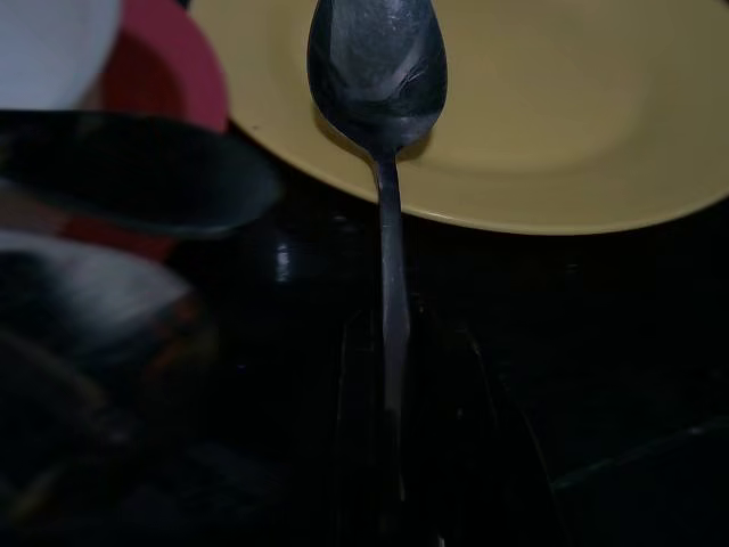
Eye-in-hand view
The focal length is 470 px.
Q: Is point (337, 99) in front of point (180, 29), as seen from the camera?
(1) Yes
(2) No
A: 1
Q: Is the steel spoon at (381, 68) out past 0.2 metres from the camera?
(1) Yes
(2) No
A: 2
Q: Which is closer to where the photo was taken from, point (474, 116) or point (589, 213)?
(1) point (589, 213)
(2) point (474, 116)
A: 1
Q: Tell me the distance from the viewpoint to point (379, 130).
(1) 0.02 metres
(2) 0.03 metres
(3) 0.07 metres
(4) 0.13 metres
A: 4
Q: So how far is the steel spoon at (381, 68) from point (589, 213)?
(1) 0.13 metres
(2) 0.07 metres
(3) 0.21 metres
(4) 0.04 metres
A: 2
Q: Depth estimate for point (376, 21), please.
(1) 0.08 metres
(2) 0.21 metres
(3) 0.13 metres
(4) 0.34 metres
A: 3
